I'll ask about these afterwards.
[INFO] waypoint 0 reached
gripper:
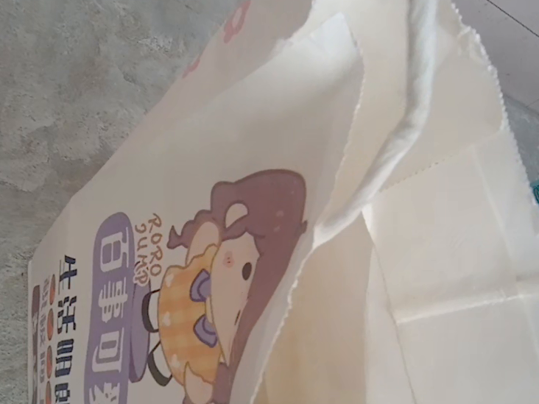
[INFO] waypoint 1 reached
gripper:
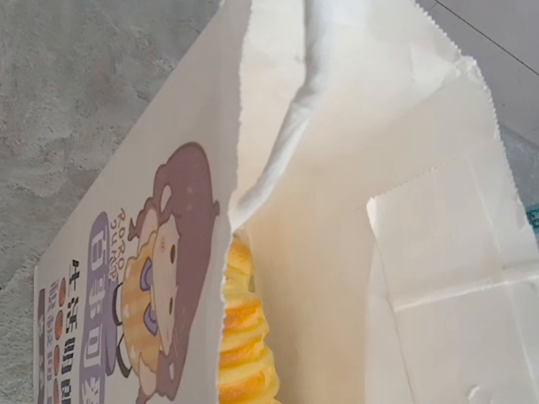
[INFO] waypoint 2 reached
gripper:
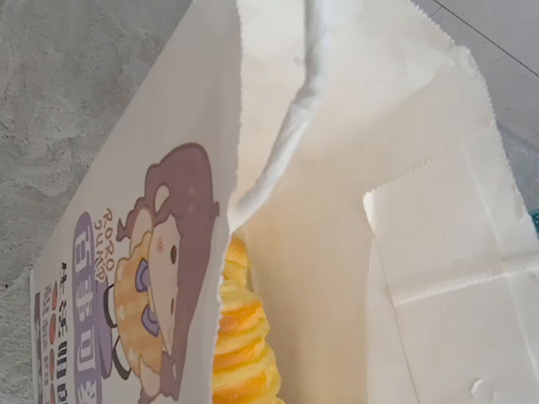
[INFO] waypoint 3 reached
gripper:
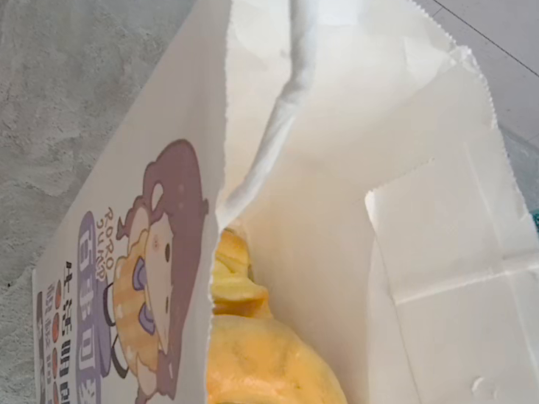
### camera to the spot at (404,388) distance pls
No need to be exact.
194 millimeters

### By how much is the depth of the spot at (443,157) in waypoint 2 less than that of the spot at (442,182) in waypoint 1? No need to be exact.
41 millimeters

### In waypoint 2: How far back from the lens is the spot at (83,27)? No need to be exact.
425 millimeters

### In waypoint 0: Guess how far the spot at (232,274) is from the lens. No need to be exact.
114 millimeters

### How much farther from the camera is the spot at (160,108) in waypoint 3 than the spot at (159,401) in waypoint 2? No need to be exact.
22 millimeters

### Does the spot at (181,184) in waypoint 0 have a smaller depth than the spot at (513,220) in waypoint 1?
yep

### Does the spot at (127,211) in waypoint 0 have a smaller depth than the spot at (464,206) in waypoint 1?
yep

